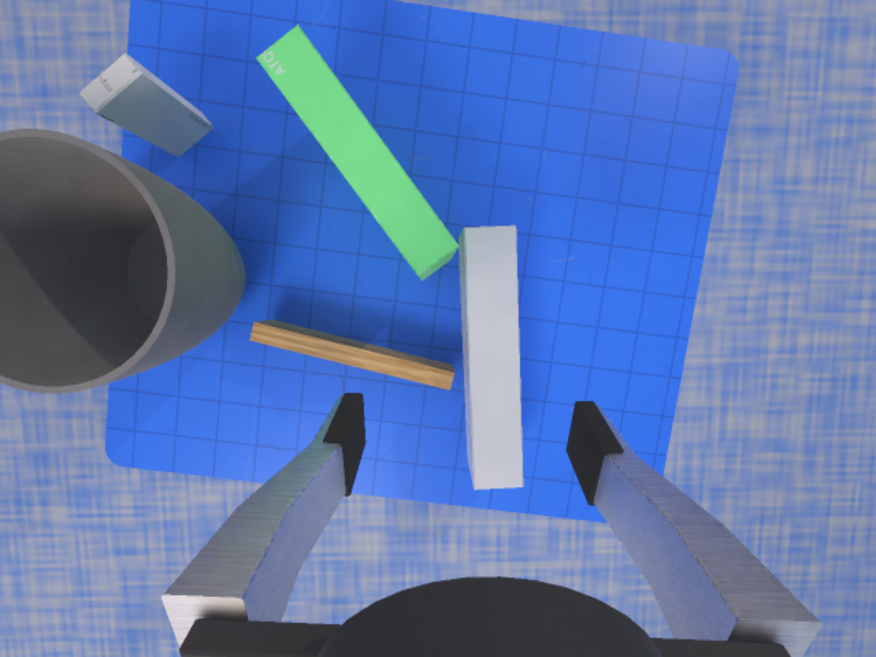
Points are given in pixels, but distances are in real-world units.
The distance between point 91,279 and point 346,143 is 16.6 centimetres.
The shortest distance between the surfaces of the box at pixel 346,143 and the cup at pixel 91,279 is 6.2 centimetres.
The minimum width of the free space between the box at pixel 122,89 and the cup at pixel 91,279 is 2.1 centimetres.
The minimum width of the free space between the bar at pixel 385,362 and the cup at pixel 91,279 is 1.3 centimetres.
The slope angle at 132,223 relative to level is 71 deg.
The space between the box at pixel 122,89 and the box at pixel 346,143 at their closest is 5.6 centimetres.
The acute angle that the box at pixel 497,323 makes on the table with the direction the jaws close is 86 deg.
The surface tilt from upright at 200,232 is 4 deg.
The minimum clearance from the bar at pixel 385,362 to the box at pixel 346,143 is 4.6 centimetres.
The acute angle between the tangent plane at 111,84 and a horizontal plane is 1 deg.
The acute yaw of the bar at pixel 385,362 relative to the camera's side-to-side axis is 14 deg.
